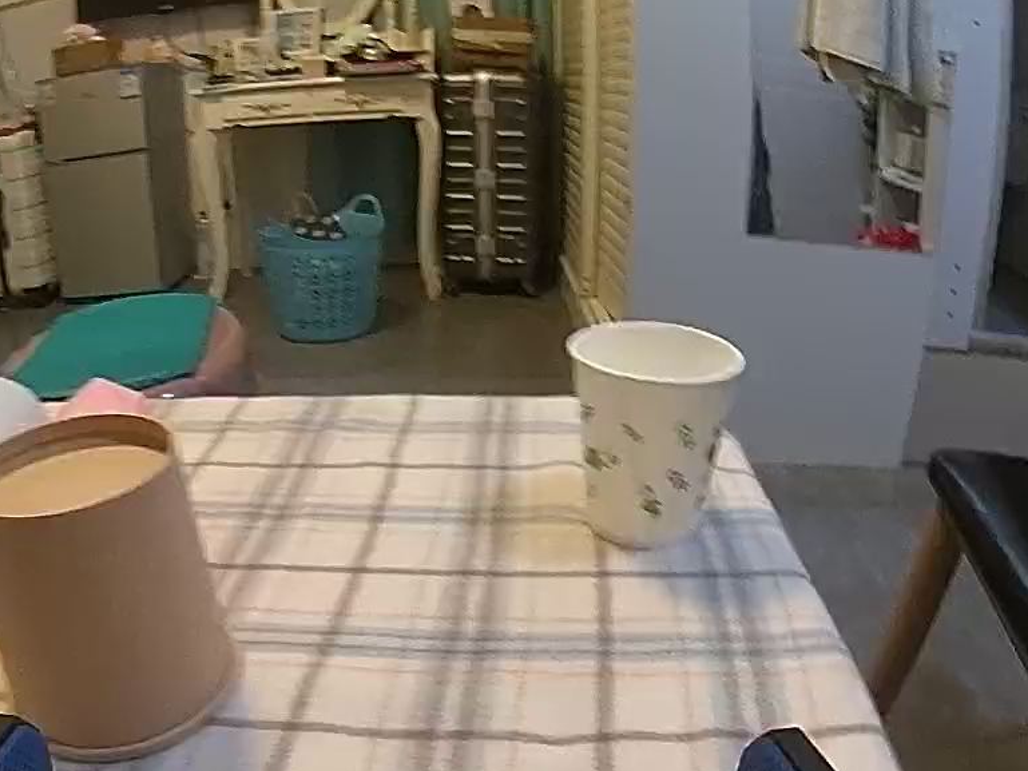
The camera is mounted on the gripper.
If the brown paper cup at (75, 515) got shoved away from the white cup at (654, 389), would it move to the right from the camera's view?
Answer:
no
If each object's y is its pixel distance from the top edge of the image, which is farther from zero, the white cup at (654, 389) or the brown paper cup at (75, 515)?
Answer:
the brown paper cup
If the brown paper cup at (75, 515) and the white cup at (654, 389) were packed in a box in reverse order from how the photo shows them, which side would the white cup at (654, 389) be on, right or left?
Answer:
left
